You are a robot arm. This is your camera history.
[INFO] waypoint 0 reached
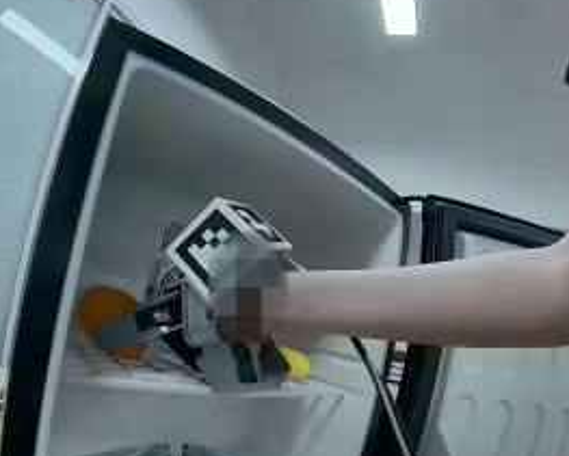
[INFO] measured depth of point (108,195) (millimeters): 361
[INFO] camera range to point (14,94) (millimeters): 891
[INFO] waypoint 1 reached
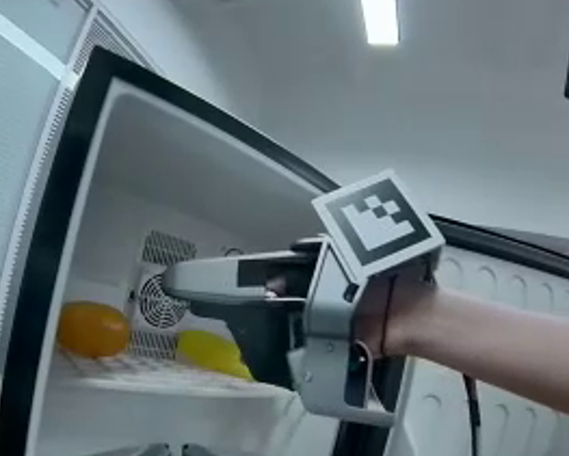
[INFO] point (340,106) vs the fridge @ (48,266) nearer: fridge @ (48,266)
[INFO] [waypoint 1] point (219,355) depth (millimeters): 414
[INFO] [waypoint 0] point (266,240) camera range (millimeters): 268
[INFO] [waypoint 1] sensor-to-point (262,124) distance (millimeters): 3281
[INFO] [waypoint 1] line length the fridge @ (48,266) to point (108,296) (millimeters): 233
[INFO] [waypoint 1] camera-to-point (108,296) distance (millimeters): 375
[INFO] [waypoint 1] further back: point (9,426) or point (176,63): point (176,63)
